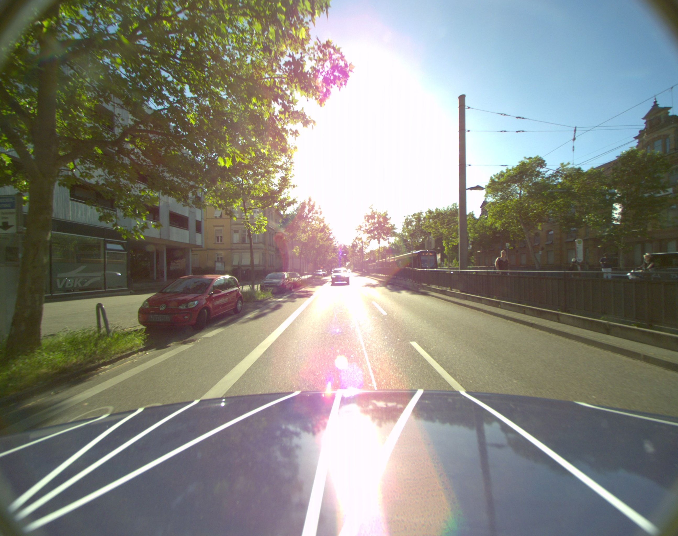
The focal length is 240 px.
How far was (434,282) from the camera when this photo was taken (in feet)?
43.0

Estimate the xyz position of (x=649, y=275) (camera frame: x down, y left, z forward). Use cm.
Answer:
(30, -1747, 1345)

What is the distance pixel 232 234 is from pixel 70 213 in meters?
26.3

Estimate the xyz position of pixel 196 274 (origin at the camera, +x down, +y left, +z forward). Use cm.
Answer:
(48, 1820, 3008)

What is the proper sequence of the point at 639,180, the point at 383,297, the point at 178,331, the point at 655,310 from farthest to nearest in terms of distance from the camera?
the point at 639,180 → the point at 383,297 → the point at 178,331 → the point at 655,310

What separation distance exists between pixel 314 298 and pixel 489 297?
29.2 feet

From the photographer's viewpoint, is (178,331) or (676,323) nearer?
(676,323)

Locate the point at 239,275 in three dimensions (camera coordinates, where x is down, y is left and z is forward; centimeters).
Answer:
(70, 1422, 3359)

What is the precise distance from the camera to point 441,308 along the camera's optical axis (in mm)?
9071

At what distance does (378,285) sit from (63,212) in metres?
21.4

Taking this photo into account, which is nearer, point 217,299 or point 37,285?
point 37,285

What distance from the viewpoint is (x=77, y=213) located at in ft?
47.0

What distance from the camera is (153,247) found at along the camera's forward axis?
86.6 ft

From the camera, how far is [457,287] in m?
10.4

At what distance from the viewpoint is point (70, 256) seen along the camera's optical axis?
15123mm

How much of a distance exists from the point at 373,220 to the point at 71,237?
3372 centimetres

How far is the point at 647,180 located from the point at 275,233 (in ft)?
158

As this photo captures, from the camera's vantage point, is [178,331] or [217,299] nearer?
[178,331]

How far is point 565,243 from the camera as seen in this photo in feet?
142

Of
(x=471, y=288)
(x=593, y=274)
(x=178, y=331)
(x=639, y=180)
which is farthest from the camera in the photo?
(x=639, y=180)

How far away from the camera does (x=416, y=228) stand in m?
71.5

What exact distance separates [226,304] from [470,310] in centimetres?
834

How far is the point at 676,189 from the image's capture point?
26404mm
